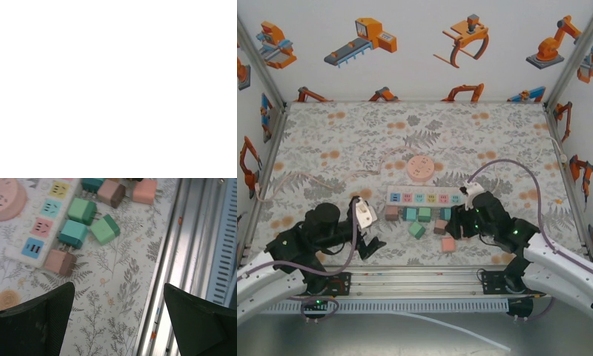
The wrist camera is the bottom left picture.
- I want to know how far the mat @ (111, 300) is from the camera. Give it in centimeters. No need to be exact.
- 27 centimeters
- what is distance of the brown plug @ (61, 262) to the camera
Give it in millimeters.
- 260 millimeters
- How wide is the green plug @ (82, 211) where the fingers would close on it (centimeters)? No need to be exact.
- 5 centimeters
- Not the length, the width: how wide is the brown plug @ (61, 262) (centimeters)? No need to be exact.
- 5 centimeters
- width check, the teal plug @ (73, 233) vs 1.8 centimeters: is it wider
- yes
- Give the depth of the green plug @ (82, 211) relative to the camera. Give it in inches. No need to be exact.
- 11 inches
